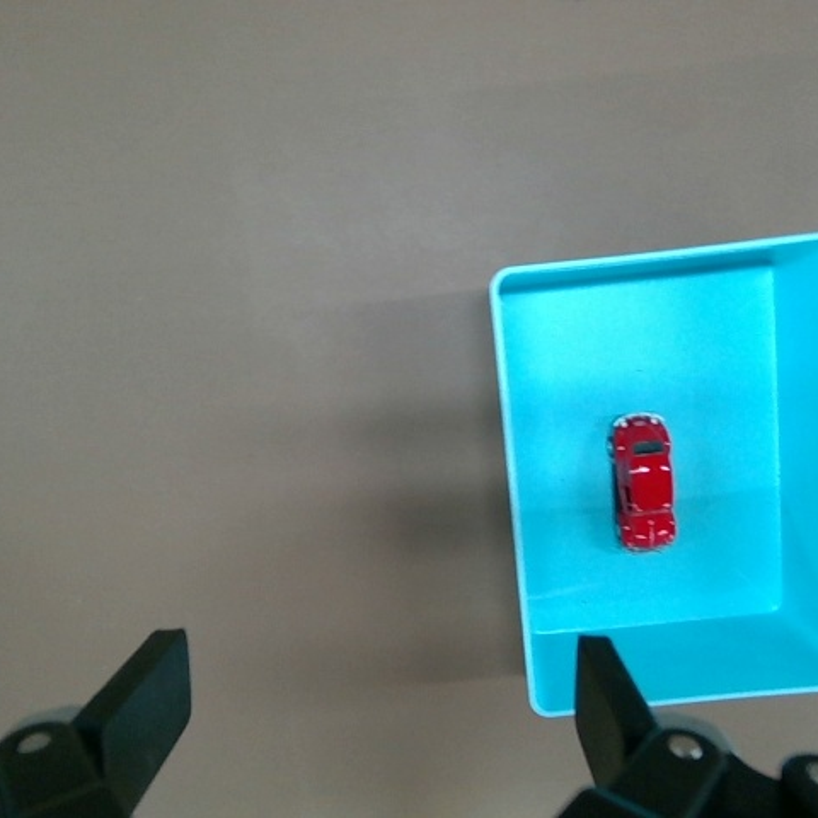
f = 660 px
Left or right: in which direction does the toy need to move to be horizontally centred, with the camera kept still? Left
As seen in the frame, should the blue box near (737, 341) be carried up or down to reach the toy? Down
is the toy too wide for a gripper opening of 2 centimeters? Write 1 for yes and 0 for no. 1
